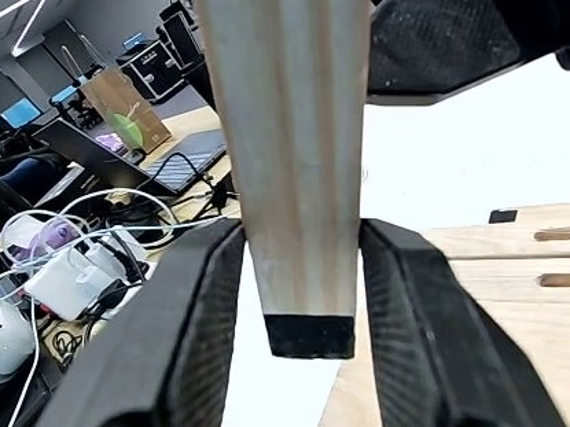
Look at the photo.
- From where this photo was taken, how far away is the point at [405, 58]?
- 10.3 centimetres.
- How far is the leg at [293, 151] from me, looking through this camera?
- 8.5 centimetres.
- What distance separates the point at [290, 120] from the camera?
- 8.0 centimetres.
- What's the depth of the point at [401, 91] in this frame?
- 10.2 centimetres.
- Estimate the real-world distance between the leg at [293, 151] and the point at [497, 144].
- 39.2 centimetres.
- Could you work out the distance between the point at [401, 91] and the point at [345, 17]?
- 3.9 centimetres.
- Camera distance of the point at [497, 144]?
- 41.0 centimetres.
